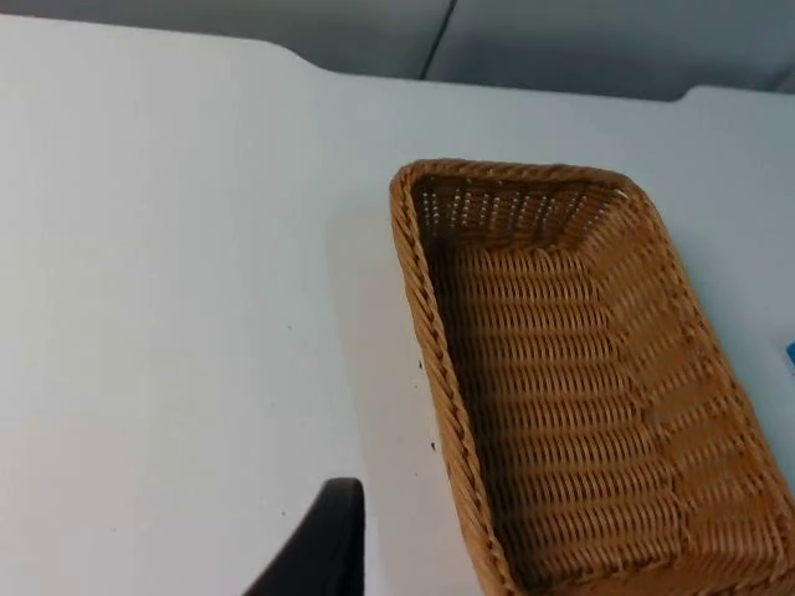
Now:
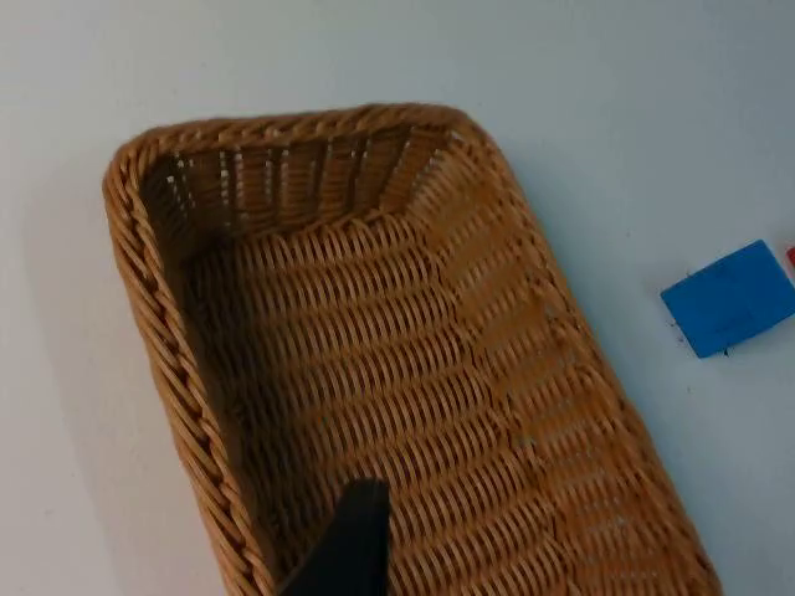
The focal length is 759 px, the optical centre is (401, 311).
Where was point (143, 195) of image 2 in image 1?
[412, 194]
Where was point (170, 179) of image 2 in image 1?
[425, 194]
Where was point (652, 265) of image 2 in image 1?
[782, 328]
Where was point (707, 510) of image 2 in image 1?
out of view
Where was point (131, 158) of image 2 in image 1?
[407, 173]
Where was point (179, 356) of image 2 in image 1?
[423, 284]
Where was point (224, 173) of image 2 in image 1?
[457, 197]
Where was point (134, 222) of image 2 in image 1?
[406, 208]
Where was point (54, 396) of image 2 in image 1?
[333, 318]
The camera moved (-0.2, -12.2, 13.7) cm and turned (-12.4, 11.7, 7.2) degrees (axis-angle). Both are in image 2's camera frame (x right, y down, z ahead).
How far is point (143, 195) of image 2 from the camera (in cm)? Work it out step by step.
In image 1: (412, 194)
Lens distortion: small
With the camera's turn undone = (412, 194) rotated by (12.4, -11.7, -7.2) degrees = (224, 22)
Shift in y = 22 - 195 = -173 px
Pixels from centre = 22 - 311 = -289 px
Depth = (focal length * move down - pixels from centre * move ahead) / shift = (759 * (-12.2) - (-289) * 13.7) / (-173) = (-9259.8 - (-3959.3)) / (-173) = -5300.5 / (-173) = 30.6 cm
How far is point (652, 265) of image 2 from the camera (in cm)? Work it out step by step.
In image 1: (782, 328)
Lens distortion: small
With the camera's turn undone = (782, 328) rotated by (12.4, -11.7, -7.2) degrees = (599, 130)
Shift in y = 130 - 265 = -135 px
Pixels from centre = 130 - 311 = -181 px
Depth = (focal length * move down - pixels from centre * move ahead) / shift = (759 * (-12.2) - (-181) * 13.7) / (-135) = (-9259.8 - (-2479.7)) / (-135) = -6780.1 / (-135) = 50.2 cm
